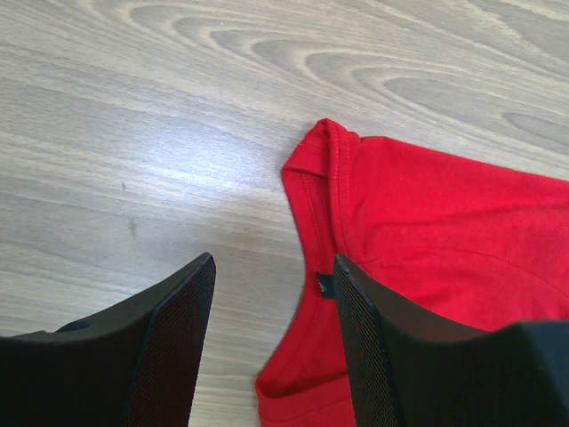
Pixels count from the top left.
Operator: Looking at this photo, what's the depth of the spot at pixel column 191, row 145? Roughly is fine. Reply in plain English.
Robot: The depth of the spot at pixel column 191, row 145 is 22 cm.
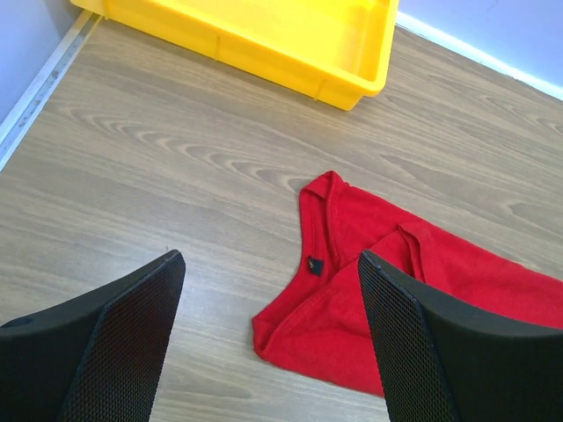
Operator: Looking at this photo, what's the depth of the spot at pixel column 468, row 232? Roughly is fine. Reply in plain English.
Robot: The depth of the spot at pixel column 468, row 232 is 42 cm.
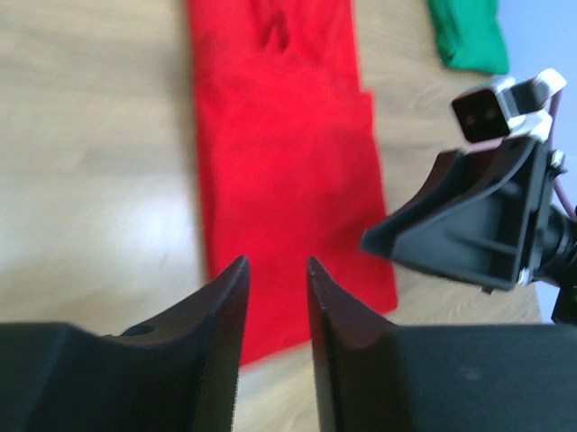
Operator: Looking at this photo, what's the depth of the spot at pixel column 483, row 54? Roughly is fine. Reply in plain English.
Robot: The depth of the spot at pixel column 483, row 54 is 55 cm.
